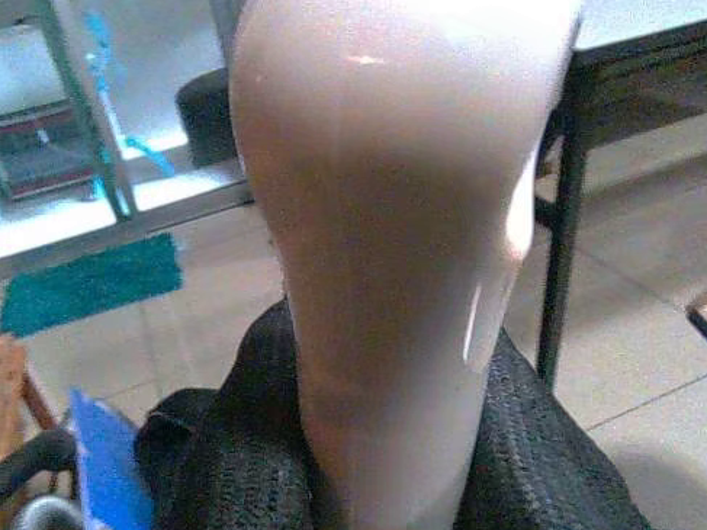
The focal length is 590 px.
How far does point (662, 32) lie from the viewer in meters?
0.617

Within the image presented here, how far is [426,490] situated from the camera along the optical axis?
0.201ft

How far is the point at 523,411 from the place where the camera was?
0.067 metres

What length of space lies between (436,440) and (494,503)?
0.011 m

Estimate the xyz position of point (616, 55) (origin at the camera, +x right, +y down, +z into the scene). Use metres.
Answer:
(0.258, -0.205, 0.603)

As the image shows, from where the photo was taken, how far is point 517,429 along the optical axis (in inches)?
2.57

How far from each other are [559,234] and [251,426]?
711 mm

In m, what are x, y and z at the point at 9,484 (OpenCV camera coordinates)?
(-0.350, 0.223, 0.568)

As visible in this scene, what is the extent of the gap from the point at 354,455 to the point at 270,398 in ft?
0.042

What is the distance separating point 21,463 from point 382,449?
26.46 inches

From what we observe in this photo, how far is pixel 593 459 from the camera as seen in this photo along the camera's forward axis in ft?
0.207

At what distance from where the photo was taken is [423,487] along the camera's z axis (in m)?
0.061

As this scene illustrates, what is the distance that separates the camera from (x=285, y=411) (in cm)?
6.4

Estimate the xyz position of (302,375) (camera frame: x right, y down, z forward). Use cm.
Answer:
(-0.5, 1.1, 6.0)

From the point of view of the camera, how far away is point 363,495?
0.060 metres

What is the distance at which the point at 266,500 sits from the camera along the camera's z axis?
0.186ft
